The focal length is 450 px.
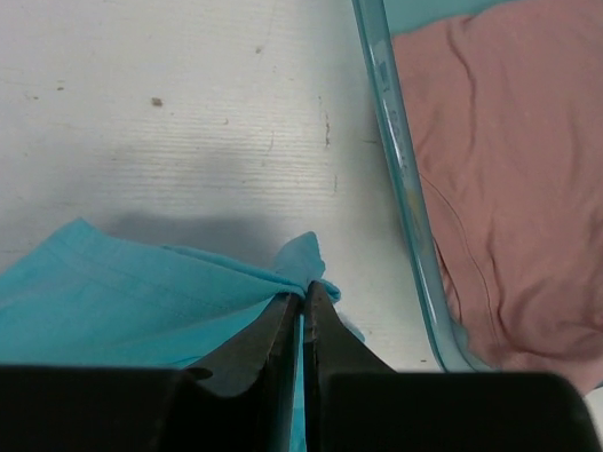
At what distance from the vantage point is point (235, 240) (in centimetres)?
30.8

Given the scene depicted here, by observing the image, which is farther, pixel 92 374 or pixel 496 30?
pixel 496 30

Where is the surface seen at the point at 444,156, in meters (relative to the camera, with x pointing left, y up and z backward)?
(-0.099, 0.048, -0.308)

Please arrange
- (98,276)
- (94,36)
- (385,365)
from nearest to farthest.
1. (385,365)
2. (98,276)
3. (94,36)

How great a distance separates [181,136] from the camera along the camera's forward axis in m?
0.295

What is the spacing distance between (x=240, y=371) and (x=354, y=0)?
24.7 centimetres

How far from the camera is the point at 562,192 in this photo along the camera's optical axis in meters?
0.324

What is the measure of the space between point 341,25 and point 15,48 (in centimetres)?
19.9

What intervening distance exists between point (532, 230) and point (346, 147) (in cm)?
15.2

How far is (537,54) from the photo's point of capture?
31.4 centimetres

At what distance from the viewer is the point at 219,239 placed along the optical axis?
0.306 m

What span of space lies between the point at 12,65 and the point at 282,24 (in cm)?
16.4

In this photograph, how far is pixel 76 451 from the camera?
0.102ft

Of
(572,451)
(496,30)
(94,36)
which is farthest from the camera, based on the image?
(496,30)

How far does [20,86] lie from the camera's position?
0.274m

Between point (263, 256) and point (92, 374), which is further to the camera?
point (263, 256)

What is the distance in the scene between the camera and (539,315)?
30.4cm

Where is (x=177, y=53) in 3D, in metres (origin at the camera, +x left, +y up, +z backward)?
(0.077, 0.108, -0.289)

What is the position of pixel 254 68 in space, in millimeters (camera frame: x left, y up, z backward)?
(30, 103, -298)

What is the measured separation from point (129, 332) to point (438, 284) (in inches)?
6.55

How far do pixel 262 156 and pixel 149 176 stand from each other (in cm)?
7.4

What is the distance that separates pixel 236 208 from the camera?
30.6 cm

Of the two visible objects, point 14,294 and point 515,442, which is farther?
point 14,294
